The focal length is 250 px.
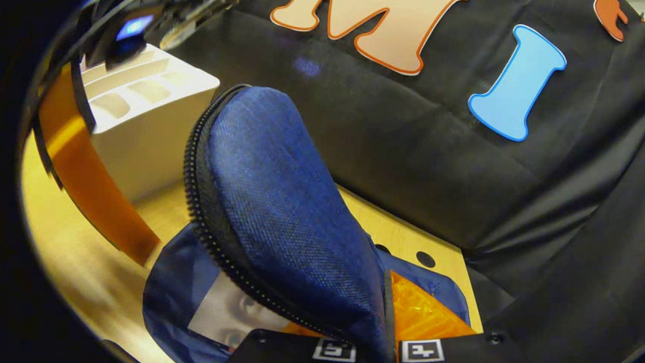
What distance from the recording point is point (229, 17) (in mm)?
448

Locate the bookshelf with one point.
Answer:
[148,119]

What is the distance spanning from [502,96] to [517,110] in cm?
4.8

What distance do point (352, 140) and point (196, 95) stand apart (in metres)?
0.328

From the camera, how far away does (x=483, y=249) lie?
48.9cm

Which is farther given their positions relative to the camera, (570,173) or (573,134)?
(570,173)

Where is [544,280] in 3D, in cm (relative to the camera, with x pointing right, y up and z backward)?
(61.1, -35.4, -41.3)

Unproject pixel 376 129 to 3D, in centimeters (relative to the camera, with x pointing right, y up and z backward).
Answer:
(10.6, 11.9, -46.7)

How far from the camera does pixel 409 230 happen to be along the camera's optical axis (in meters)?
0.511

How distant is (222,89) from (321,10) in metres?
0.337

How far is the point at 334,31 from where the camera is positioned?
398 millimetres

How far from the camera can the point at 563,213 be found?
370 millimetres

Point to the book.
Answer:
(231,311)

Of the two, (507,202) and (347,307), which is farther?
(507,202)

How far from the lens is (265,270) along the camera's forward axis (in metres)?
0.072

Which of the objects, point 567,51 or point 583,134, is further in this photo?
point 583,134

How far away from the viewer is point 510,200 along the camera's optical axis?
0.416 metres

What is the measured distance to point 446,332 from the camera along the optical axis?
0.070 meters

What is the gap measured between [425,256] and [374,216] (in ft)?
0.484
